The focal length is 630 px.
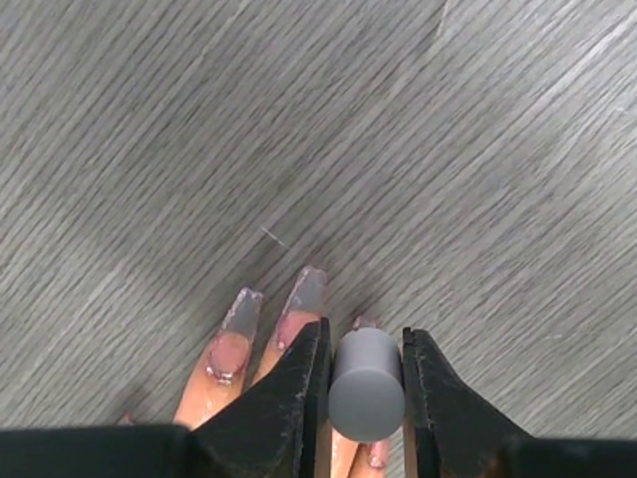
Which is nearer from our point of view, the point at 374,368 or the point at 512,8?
the point at 374,368

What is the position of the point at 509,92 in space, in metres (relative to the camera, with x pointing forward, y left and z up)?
(0.154, -0.048, 0.037)

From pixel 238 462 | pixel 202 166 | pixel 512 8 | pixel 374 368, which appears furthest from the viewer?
pixel 202 166

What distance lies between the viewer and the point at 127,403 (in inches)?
7.69

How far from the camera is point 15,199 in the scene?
176mm

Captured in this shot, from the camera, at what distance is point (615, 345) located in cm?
17.5

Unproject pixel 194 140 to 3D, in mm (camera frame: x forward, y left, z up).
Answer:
(166, 31, 25)

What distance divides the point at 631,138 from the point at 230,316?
0.112m

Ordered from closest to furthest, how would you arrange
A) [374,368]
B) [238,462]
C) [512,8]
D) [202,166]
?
1. [238,462]
2. [374,368]
3. [512,8]
4. [202,166]

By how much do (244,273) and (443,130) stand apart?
6.7 centimetres

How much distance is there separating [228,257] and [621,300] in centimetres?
11.1

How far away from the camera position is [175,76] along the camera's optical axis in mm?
161

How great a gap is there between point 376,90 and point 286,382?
82 mm

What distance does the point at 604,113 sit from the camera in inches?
6.04

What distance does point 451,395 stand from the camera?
0.320 ft

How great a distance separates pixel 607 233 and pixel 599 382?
0.048m

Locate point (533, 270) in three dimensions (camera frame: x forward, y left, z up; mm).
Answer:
(169, -60, -9)

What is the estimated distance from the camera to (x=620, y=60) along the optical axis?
14.9 centimetres

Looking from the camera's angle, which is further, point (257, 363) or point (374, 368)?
point (257, 363)

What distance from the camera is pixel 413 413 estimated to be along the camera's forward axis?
9.2cm

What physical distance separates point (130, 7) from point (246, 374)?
98 millimetres

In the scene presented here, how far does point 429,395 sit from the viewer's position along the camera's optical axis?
0.319 ft
